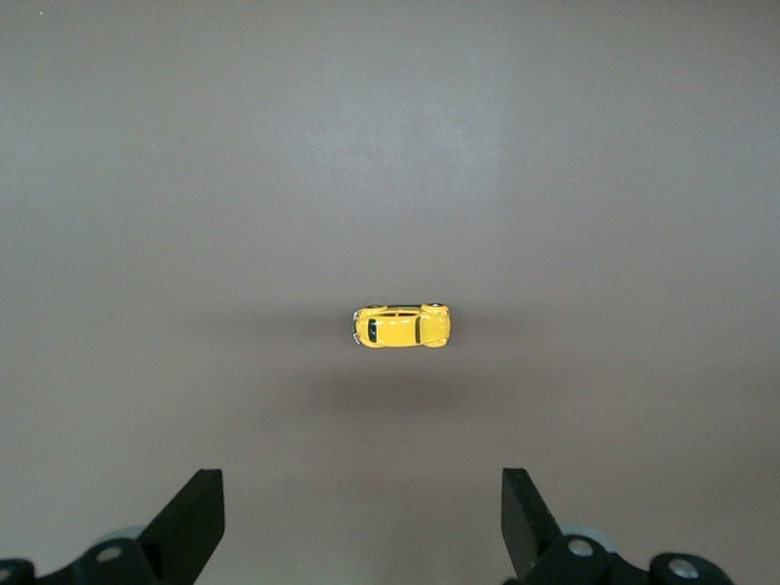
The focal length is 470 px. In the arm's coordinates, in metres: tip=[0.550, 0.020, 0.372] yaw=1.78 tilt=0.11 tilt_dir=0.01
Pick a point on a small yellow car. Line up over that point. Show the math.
Small yellow car: at (401, 328)
Where the gripper would land: (392, 285)
Gap right in the image ≈ 0.010 m
Gap up in the image ≈ -0.041 m
Image right, in the arm's axes = (cos(yaw), sin(yaw)) = (cos(1.78), sin(1.78)) = (-0.208, 0.978)
Image up, in the arm's axes = (-sin(yaw), cos(yaw)) = (-0.978, -0.208)
Move = gap right × image right + gap up × image up = 0.010 × (-0.208, 0.978) + (-0.041) × (-0.978, -0.208) = (0.038, 0.018) m
Goal = tip + move = (0.550, 0.020) + (0.038, 0.018) = (0.588, 0.038) m
Length of the move = √(0.038² + 0.018²) = 0.042 m
Lined up before the move (within 0.02 m)? 0.042 ≥ 0.02, so no
